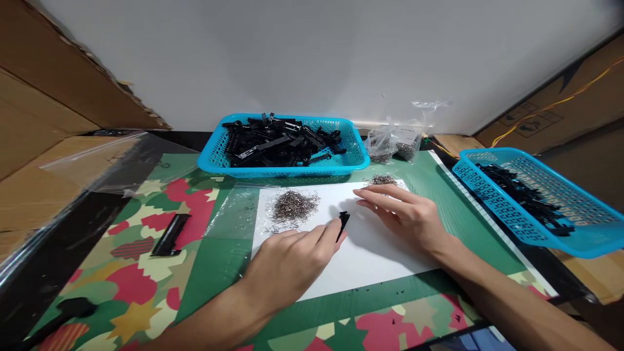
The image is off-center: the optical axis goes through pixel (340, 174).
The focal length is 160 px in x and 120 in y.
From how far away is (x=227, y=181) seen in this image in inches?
11.20

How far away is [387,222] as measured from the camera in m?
0.215

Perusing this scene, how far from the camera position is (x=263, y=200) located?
0.269 meters

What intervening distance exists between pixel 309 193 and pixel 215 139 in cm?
20.8

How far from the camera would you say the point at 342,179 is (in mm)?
331

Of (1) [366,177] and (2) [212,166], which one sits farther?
(1) [366,177]

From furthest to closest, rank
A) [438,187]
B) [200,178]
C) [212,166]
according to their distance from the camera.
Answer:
[438,187]
[200,178]
[212,166]

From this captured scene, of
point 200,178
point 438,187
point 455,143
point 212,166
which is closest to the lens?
point 212,166

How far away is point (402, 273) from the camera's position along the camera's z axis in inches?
9.06

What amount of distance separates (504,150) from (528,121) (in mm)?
126

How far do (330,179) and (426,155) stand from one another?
0.293m

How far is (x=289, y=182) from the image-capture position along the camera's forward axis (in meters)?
0.306

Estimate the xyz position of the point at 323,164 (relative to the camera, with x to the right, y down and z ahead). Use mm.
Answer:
(-38, -31, 348)

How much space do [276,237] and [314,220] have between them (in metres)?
0.083

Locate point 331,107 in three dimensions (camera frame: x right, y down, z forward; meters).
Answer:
(-0.023, -0.219, 0.382)

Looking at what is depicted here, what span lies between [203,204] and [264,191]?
9.2 centimetres

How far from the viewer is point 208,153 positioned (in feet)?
0.826

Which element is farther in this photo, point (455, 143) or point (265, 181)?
point (455, 143)

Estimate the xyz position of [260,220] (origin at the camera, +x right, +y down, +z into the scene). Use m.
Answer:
(-0.127, 0.096, 0.246)

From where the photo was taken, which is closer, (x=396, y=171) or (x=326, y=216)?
(x=326, y=216)

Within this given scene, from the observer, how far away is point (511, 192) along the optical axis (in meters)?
0.333

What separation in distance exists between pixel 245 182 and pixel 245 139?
108 mm

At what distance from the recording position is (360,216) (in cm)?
27.8
